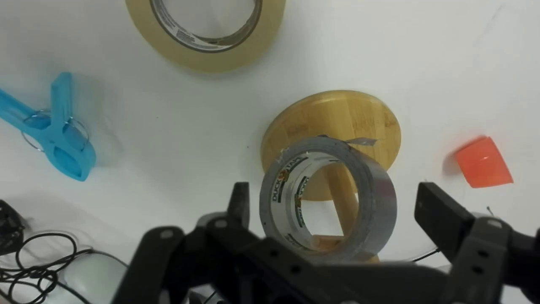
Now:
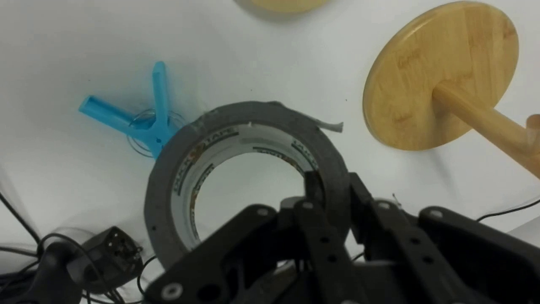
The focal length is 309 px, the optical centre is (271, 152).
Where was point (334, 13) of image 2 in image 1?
[243, 75]
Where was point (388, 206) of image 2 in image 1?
on the gripper
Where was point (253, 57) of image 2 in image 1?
[162, 90]
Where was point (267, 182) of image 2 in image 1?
[164, 195]
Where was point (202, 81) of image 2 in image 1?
[108, 98]
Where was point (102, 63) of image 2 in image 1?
[4, 58]
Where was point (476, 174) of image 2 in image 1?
hidden
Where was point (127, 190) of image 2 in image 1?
[18, 172]
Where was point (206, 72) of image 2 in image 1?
[113, 92]
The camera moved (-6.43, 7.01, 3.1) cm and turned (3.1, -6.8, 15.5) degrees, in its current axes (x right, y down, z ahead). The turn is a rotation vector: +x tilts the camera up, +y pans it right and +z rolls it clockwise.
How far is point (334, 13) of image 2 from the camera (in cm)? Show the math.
Same point in image 1: (243, 75)
Lens distortion: small
Without the rotation = (243, 75) rotated by (-3.1, 6.8, -15.5) degrees = (262, 98)
Parallax in y = 98 - 13 = 85 px
Pixels from centre = 98 - 152 = -54 px
Depth = (focal length * move down - pixels from centre * move ahead) / parallax = (309 * 7.01 - (-54) * 3.1) / 85 = (2166.09 - (-167.4)) / 85 = 2333.49 / 85 = 27.5 cm
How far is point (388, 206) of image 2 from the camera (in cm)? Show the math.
Same point in image 1: it moves with the camera, so can't triangulate
Estimated depth ≈ 12.7 cm
